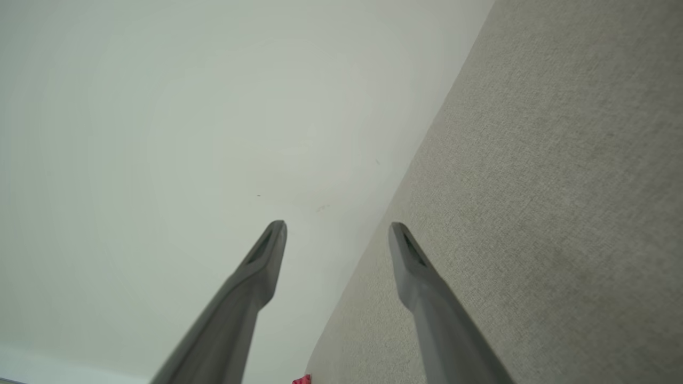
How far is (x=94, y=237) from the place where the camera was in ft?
2.374

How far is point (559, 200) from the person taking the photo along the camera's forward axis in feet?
0.494

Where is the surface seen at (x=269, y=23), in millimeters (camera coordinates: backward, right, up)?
(-495, -139, 362)

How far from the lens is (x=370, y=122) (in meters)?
0.575

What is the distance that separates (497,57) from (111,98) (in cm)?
72.5

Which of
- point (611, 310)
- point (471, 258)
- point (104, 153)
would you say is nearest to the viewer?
point (611, 310)

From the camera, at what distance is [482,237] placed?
20.1 centimetres

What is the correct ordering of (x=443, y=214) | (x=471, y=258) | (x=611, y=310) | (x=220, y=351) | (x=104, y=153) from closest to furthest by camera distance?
(x=220, y=351), (x=611, y=310), (x=471, y=258), (x=443, y=214), (x=104, y=153)

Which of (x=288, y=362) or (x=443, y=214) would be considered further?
(x=288, y=362)

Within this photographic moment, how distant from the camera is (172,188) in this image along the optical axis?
2.166ft

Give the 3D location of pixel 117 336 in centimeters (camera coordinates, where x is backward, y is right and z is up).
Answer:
(-90.9, -80.5, -45.1)

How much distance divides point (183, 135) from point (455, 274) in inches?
25.21

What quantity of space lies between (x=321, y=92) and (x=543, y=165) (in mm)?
474

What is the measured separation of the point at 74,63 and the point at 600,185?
0.838 metres

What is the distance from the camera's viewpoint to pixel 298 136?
0.594 meters

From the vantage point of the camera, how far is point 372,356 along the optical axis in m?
0.310

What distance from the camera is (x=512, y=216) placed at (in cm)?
17.9

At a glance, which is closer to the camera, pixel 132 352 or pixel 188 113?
pixel 188 113

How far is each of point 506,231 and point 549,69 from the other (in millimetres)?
127

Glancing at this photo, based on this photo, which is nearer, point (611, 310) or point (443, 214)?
point (611, 310)

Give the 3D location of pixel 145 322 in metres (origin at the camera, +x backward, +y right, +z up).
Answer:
(-0.892, -0.681, -0.389)

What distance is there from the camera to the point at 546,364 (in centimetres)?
13.1

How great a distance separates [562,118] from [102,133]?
822 millimetres
